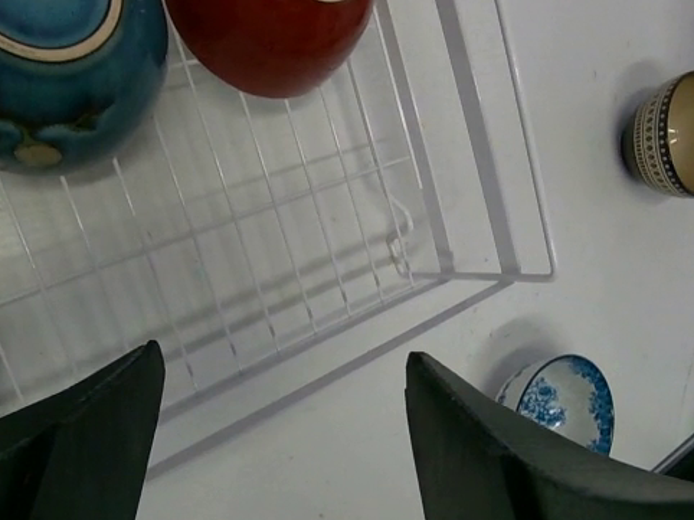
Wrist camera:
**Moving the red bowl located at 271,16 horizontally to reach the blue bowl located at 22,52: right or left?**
left

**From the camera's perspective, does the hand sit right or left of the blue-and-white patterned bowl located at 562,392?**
left

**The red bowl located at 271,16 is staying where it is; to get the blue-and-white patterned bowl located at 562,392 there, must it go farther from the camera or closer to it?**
closer

